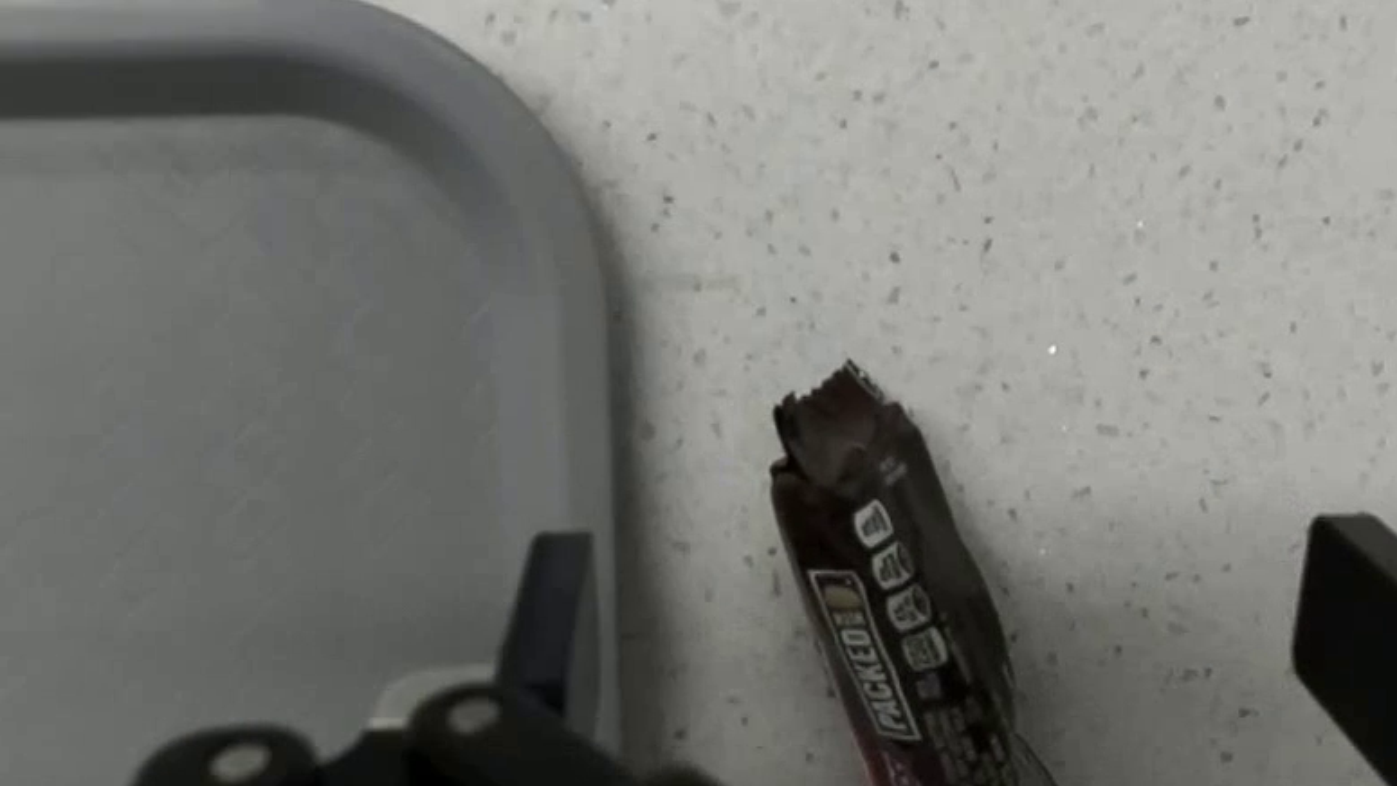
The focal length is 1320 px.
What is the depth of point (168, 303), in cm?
23.5
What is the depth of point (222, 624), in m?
0.246
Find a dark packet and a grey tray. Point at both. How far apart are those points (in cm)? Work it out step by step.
Dark packet: at (885, 572), depth ~ 23.3 cm
Grey tray: at (78, 401), depth ~ 23.5 cm
Difference in the image plane ~ 14.7 cm
Depth difference = 23.5 - 23.3 = 0.2 cm
Distance = sqrt(difference in the image plane**2 + depth difference**2) = sqrt(14.7**2 + 0.2**2) = 14.7 cm
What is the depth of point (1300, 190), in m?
0.265
